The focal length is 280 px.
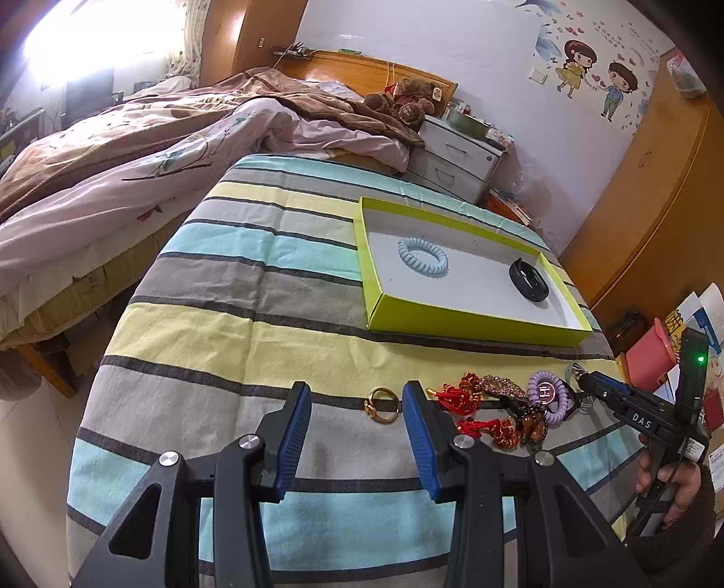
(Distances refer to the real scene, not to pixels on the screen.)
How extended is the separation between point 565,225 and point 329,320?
5.782 ft

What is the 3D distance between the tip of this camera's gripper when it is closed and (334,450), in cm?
4.0

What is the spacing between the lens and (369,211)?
0.282 m

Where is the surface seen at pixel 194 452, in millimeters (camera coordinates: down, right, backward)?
(69, -84, -111)

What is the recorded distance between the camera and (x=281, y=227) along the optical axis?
0.249 meters

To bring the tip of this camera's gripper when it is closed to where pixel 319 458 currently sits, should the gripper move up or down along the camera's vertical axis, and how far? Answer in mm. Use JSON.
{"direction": "down", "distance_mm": 40}

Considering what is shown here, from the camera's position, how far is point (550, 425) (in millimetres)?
185

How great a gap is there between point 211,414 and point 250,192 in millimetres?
251

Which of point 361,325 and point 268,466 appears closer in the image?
point 268,466

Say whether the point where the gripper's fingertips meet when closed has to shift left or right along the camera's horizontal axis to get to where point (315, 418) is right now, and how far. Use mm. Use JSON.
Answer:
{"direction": "left", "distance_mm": 24}

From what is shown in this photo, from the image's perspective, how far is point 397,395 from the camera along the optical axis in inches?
6.77

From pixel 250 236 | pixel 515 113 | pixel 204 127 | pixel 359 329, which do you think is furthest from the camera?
pixel 515 113

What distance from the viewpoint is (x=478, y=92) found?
1.132m

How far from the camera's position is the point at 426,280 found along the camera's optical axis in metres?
0.254

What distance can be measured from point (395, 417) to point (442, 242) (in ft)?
0.751

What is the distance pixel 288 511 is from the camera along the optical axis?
10.8 cm

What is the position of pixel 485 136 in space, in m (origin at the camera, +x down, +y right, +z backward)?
(-0.824, 0.576, -0.982)

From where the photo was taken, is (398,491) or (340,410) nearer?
(398,491)

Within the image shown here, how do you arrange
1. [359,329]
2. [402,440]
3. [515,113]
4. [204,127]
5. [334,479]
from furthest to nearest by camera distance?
[515,113] > [204,127] > [359,329] > [402,440] > [334,479]

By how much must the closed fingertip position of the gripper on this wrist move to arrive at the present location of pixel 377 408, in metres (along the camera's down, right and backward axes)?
(0.021, 0.011, -0.031)

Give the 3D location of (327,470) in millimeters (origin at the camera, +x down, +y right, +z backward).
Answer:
(80, -17, -129)

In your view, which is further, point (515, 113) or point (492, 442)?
point (515, 113)

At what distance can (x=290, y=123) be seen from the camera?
62.6 centimetres

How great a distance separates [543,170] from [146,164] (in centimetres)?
177.6

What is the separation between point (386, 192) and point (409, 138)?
944 mm

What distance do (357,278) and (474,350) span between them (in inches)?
4.56

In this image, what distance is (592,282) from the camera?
2.704 ft
